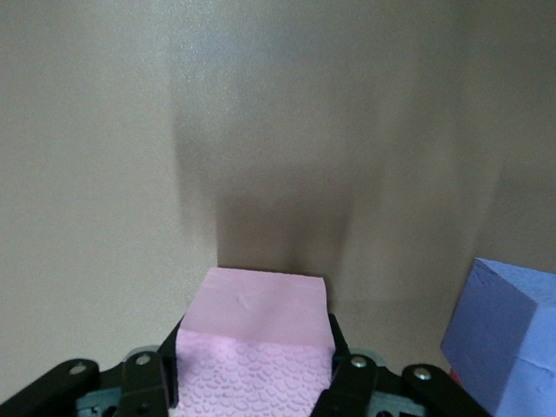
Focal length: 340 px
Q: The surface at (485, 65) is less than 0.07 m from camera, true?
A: Nope.
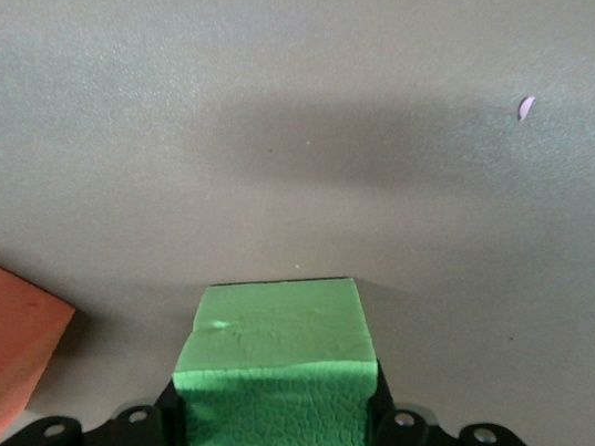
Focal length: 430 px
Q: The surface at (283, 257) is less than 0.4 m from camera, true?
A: Yep.
